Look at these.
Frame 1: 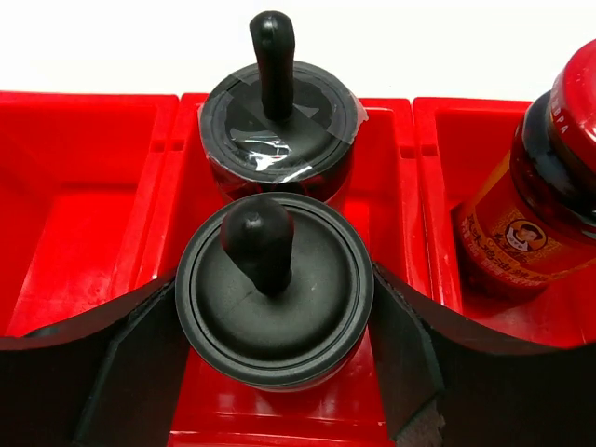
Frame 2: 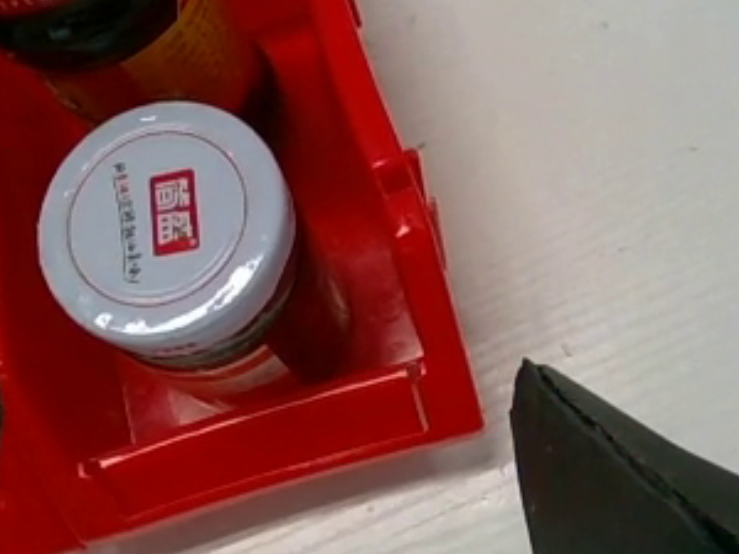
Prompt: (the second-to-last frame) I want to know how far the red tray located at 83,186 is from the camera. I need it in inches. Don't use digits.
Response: Ten inches

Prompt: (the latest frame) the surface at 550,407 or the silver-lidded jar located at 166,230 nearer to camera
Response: The surface at 550,407

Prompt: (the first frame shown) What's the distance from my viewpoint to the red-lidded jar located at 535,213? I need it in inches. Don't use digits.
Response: Five inches

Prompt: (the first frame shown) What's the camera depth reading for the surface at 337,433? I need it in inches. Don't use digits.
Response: Seven inches

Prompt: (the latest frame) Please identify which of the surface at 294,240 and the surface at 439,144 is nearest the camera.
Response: The surface at 294,240

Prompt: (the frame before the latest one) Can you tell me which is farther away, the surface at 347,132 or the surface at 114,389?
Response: The surface at 347,132

